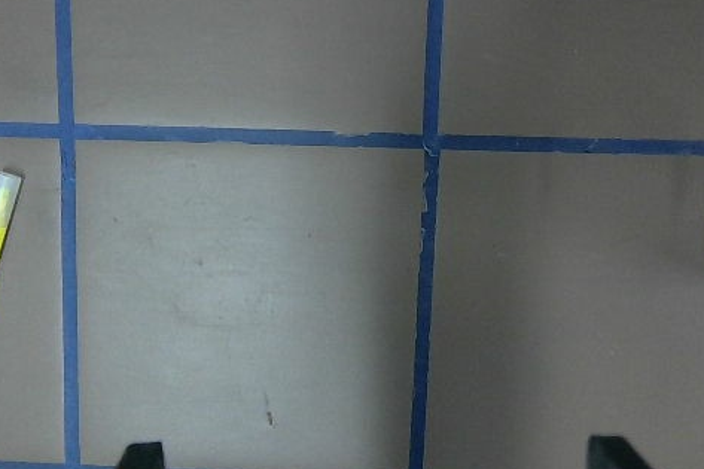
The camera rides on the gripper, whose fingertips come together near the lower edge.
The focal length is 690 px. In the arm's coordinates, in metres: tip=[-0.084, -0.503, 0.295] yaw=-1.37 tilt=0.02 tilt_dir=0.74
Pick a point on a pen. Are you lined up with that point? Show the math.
Pen: pixel (5, 192)
Where the gripper would land: (345, 250)
Gap right in the picture ≈ -0.226 m
Gap up in the picture ≈ 0.043 m
Picture right, in the arm's axes = (cos(yaw), sin(yaw)) = (cos(-1.37), sin(-1.37)) = (0.199, -0.980)
Picture up, in the arm's axes = (-sin(yaw), cos(yaw)) = (0.980, 0.199)
Move = gap right × picture right + gap up × picture up = -0.226 × (0.199, -0.980) + 0.043 × (0.980, 0.199) = (-0.003, 0.230) m
New position = tip + move = (-0.084, -0.503) + (-0.003, 0.230) = (-0.087, -0.273) m
Distance to move = √((-0.003)² + 0.230²) = 0.230 m
Lined up (within 0.02 m)? 0.230 ≥ 0.02, so no
